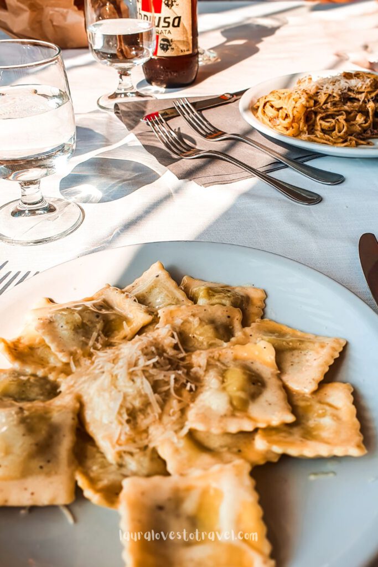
Next, the distance between the fork handle at pixel column 293, row 163 and the fork at pixel column 197, row 153.
A) 21.5 centimetres B) 4.8 centimetres C) 45.6 centimetres D) 10.1 centimetres
Answer: D)
When you look at this picture and think about how far things are from the camera, which would you say is nearer, the grey cloth napkin at pixel column 206, row 165 or the point at column 111, row 77?
A) the point at column 111, row 77 B) the grey cloth napkin at pixel column 206, row 165
Answer: B)
Roughly how far is the glass base at pixel column 120, row 98 from the knife at pixel column 197, row 105 in the actual scene?
A) 10.8 centimetres B) 5.5 centimetres C) 2.8 centimetres D) 1.5 centimetres
Answer: A)
Give me the range from the camera to the fork handle at pixel column 293, row 163.
A) 81.4 centimetres B) 37.3 centimetres
Answer: A)
Along the viewing direction, how far away is the fork at pixel column 197, row 153?
A) 41.7 centimetres B) 83.8 centimetres
Answer: B)
Judging by depth only, is the point at column 76, row 309 nearer to the viewer than the knife at pixel column 197, row 105?
A) No B) Yes
Answer: B)
Depth order question: does the point at column 3, row 487 come after the glass base at pixel column 120, row 98 going away from the camera?
A) No B) Yes
Answer: A)
how far apart the point at column 76, row 309 and the grey cloth napkin at pixel column 206, row 165
A) 27.8 centimetres B) 13.1 centimetres C) 6.2 centimetres
Answer: A)
